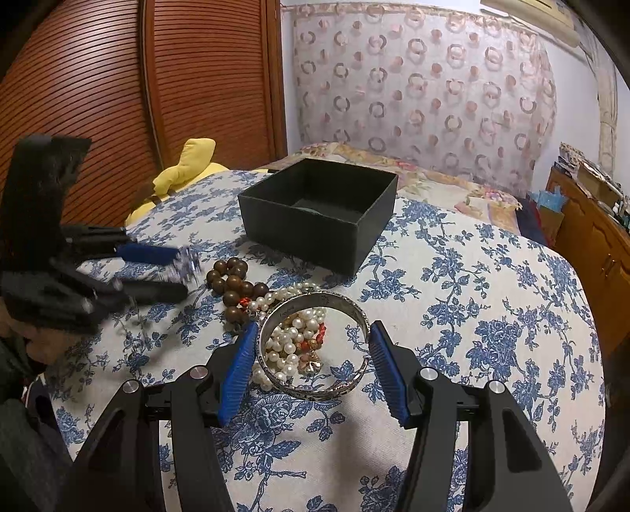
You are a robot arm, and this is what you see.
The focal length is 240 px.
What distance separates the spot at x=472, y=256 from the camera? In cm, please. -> Close to 22.9 cm.
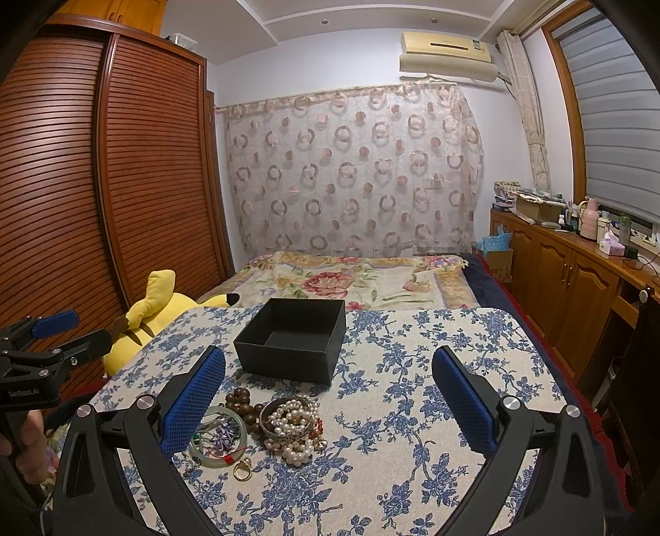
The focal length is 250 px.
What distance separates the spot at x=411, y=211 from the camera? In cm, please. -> Close to 205.8 cm.
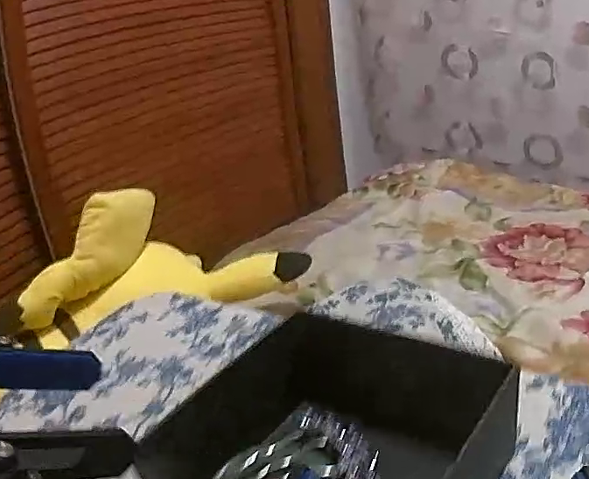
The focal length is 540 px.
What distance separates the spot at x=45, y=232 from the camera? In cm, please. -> Close to 91.0 cm.
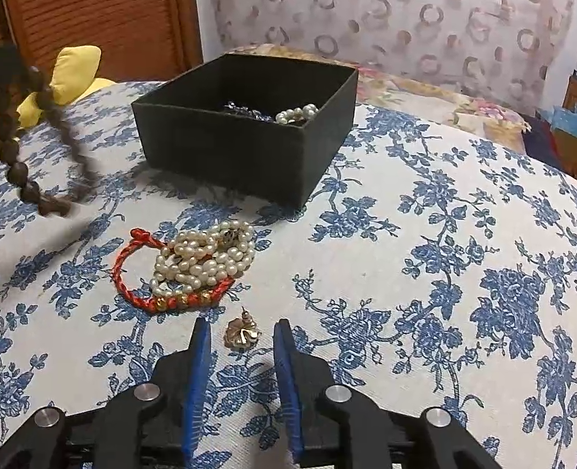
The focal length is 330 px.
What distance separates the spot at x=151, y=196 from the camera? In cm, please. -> Close to 21.5 cm.
